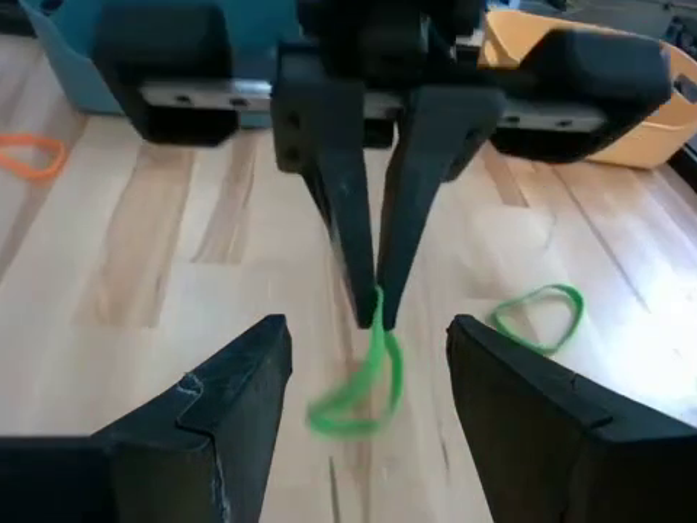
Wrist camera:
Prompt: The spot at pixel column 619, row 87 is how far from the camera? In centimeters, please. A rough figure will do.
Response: Around 15 centimeters

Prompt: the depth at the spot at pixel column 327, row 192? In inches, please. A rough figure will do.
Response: Around 6 inches

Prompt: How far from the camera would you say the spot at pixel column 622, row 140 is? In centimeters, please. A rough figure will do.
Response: Around 42 centimeters

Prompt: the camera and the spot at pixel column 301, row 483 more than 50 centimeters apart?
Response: No

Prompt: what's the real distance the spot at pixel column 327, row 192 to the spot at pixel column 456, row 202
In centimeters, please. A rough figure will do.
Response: Around 24 centimeters

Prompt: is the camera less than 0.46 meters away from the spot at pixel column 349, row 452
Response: Yes

